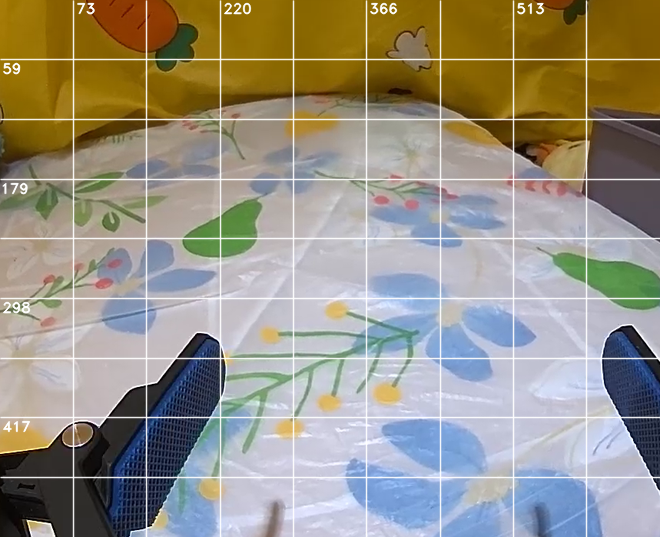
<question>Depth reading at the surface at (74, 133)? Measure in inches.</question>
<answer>18.6</answer>
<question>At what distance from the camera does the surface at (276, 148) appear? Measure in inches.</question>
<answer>19.1</answer>
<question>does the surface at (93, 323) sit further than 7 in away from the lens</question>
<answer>yes</answer>
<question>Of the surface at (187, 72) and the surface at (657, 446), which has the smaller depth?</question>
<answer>surface at (657, 446)</answer>
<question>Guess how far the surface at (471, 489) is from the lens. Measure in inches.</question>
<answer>7.1</answer>
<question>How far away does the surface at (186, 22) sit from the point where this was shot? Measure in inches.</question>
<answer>20.0</answer>
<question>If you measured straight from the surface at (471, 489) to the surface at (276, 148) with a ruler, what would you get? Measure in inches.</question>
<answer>15.5</answer>
